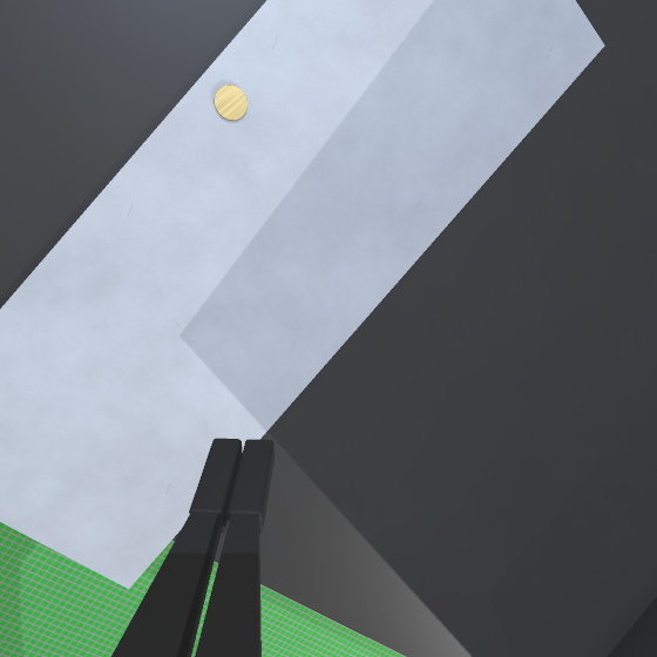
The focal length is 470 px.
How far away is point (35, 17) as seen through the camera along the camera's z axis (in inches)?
11.31

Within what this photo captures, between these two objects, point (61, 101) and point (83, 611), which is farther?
point (83, 611)

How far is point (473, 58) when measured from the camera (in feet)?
1.154

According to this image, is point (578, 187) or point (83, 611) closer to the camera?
point (578, 187)

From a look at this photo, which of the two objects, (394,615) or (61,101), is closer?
(61,101)

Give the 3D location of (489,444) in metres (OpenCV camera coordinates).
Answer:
(0.151, 0.108, 0.435)

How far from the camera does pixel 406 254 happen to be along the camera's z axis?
1.224 feet

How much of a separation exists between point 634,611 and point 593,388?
0.293 metres

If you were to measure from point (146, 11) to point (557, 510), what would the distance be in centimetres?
55.1

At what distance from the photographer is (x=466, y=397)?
41.8 cm

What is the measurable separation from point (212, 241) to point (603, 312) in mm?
356

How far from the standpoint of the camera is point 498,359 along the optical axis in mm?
417

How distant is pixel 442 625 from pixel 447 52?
0.521m

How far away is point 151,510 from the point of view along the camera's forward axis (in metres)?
0.370

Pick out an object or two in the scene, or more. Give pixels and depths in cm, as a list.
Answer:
- coin (230,102): 31.8 cm

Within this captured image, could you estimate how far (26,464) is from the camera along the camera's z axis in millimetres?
341

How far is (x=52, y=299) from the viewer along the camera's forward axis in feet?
1.053

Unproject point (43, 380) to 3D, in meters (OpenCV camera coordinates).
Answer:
(-0.202, 0.037, 0.331)
